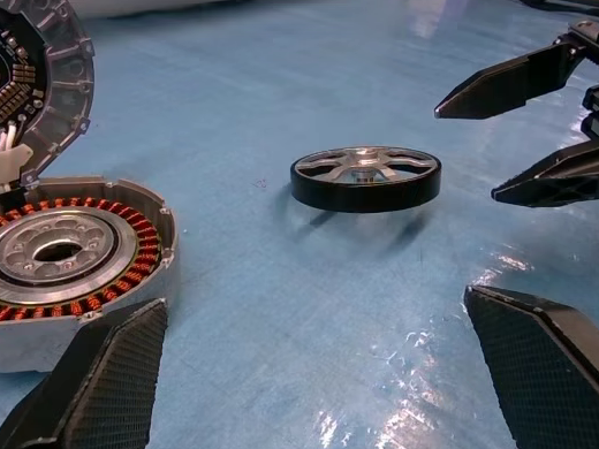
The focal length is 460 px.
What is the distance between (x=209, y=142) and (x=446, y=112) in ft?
0.53

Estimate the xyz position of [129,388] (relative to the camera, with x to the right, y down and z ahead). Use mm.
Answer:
(-30, 29, 78)

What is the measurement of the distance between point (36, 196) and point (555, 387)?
0.21 metres

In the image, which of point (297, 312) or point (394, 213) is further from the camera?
point (394, 213)

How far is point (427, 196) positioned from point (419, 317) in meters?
0.07

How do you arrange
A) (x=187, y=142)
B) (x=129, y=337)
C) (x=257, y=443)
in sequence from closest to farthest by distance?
(x=129, y=337), (x=257, y=443), (x=187, y=142)

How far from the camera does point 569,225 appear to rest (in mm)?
291

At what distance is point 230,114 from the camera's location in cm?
37.2

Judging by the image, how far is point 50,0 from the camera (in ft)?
0.57

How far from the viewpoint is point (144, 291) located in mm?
167

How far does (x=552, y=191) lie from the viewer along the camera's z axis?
0.22 meters

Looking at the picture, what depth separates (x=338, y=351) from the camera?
190mm

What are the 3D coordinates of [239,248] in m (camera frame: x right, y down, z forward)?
(-0.031, 0.013, 0.235)

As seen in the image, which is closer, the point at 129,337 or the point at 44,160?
the point at 129,337

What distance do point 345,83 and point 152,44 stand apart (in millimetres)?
215

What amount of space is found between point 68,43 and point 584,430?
210mm

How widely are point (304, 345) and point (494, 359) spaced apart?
0.10m

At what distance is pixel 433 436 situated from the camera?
0.16 metres

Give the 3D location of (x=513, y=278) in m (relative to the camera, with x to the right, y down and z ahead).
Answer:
(0.111, 0.028, 0.243)

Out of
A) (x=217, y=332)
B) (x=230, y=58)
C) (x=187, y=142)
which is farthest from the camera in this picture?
(x=230, y=58)

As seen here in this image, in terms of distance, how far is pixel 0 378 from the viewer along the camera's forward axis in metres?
0.16

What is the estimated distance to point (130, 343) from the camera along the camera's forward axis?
8.0 centimetres

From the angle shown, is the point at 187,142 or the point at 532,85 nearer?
the point at 532,85
